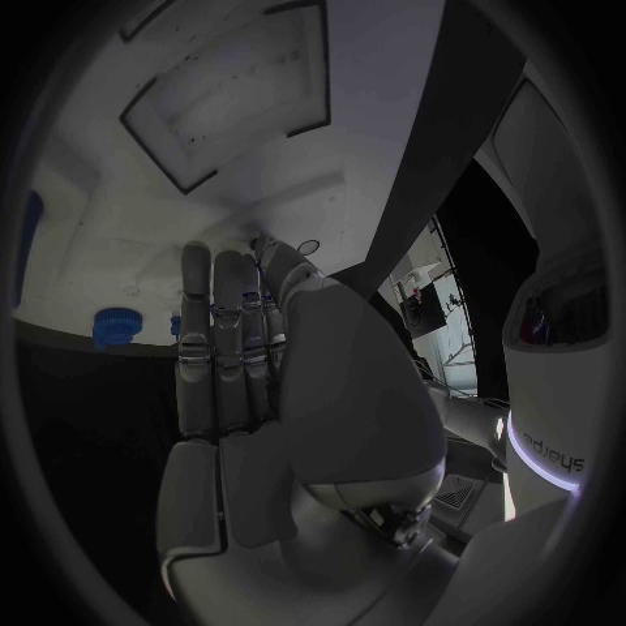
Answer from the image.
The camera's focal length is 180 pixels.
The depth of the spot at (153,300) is 13.9 cm.
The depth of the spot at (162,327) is 20.3 cm.
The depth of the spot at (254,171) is 8.1 cm.
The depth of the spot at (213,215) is 9.5 cm.
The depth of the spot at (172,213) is 7.9 cm.
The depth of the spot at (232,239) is 11.6 cm.
